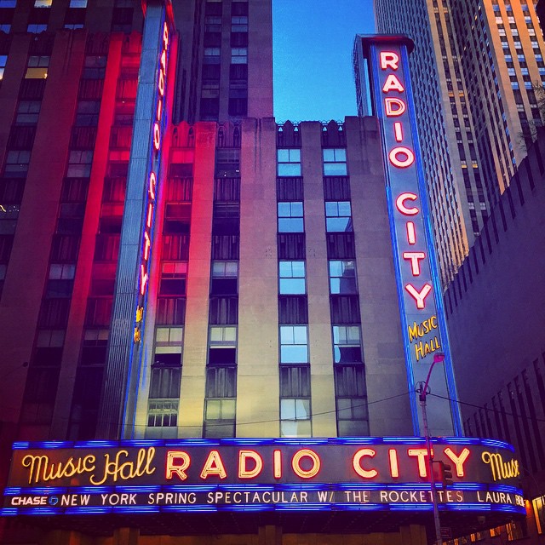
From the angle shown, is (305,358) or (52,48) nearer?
(305,358)

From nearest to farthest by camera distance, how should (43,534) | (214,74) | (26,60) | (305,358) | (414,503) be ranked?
(414,503), (43,534), (305,358), (26,60), (214,74)

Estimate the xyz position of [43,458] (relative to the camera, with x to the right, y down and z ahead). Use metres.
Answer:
(-11.05, 8.96, 27.41)

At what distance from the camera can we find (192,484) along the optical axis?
88.3 ft

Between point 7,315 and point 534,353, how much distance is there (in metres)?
41.9

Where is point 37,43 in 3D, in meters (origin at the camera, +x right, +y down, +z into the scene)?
(-20.11, -19.60, 48.81)

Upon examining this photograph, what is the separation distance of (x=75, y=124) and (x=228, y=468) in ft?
101

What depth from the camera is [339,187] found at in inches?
1700

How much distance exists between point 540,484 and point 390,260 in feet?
74.5

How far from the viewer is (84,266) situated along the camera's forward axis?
39.6 m

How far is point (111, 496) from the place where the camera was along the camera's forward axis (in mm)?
26641

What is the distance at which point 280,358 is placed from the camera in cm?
3747

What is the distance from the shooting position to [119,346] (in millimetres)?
31250

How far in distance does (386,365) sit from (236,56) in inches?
1544

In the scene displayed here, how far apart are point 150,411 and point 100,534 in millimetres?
7398

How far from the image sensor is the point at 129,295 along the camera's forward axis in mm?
32406

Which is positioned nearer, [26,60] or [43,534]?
[43,534]

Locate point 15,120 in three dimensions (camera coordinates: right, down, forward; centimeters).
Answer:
(-2046, -1211, 4538)

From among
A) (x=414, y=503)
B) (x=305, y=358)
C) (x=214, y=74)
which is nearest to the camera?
(x=414, y=503)

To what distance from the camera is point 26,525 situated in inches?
1275

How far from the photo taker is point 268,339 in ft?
125

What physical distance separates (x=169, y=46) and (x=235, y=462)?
30065 millimetres

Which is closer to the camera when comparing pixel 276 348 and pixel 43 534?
pixel 43 534
